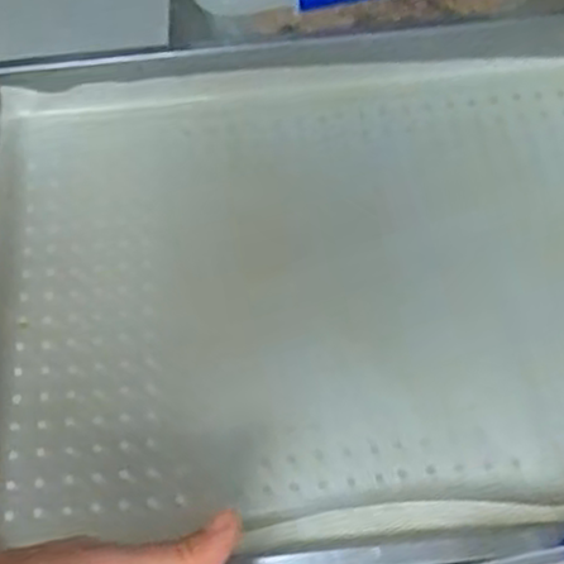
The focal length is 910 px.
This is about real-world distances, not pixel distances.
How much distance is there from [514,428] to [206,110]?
32.6 centimetres

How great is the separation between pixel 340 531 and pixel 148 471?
0.415 ft

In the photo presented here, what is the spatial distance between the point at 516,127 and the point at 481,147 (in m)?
0.034

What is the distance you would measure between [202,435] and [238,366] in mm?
51

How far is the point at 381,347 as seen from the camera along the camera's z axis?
2.094 feet

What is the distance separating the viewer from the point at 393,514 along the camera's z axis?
556mm

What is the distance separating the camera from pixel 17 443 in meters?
0.608

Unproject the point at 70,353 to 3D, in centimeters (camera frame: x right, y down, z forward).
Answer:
(-14.5, 4.7, 63.4)

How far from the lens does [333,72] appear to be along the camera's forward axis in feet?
2.357

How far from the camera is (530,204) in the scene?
69.6 centimetres

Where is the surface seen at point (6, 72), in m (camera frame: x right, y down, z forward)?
(-0.218, -0.165, 0.699)

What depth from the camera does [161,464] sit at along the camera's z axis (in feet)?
1.951

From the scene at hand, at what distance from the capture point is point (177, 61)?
704 millimetres

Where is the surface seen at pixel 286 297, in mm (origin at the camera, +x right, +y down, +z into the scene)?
(3, 10, 652)

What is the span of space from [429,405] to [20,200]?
1.098 ft

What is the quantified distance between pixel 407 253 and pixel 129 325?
0.680 feet

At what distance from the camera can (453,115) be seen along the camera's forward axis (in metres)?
0.712

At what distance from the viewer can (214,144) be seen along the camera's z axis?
0.706m
